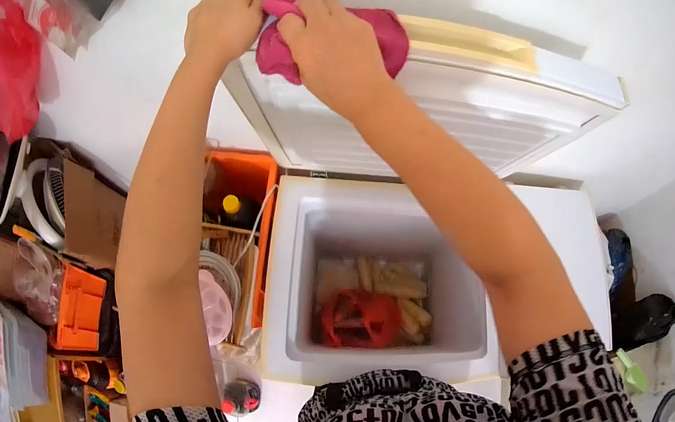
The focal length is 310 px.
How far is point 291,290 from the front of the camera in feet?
2.33

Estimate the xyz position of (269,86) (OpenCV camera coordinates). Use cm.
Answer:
(-9.0, -15.5, 36.1)

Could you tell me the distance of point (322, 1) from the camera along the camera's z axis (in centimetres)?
23.9

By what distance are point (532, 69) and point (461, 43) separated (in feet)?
0.30

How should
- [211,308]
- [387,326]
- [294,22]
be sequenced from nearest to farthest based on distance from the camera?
1. [294,22]
2. [211,308]
3. [387,326]

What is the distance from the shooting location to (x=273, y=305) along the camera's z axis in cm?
68.9

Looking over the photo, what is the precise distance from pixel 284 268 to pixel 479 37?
62.4 centimetres

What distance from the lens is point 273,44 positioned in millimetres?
255

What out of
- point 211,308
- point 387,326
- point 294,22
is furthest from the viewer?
point 387,326

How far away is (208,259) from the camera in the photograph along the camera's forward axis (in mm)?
596

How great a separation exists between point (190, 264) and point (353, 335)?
0.75 m

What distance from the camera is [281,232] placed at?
75.5cm

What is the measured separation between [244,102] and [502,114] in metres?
0.37

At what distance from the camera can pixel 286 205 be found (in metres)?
0.79

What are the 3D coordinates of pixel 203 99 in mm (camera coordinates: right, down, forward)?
(-127, -98, 250)

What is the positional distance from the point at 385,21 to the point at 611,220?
4.824 feet

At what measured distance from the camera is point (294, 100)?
38.5 cm

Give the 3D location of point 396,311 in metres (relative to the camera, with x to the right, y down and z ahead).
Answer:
(0.199, 0.357, 1.026)

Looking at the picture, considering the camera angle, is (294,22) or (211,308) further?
(211,308)

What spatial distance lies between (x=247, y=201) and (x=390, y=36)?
58.6 cm

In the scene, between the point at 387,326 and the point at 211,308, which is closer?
the point at 211,308

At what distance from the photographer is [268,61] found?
0.28 metres
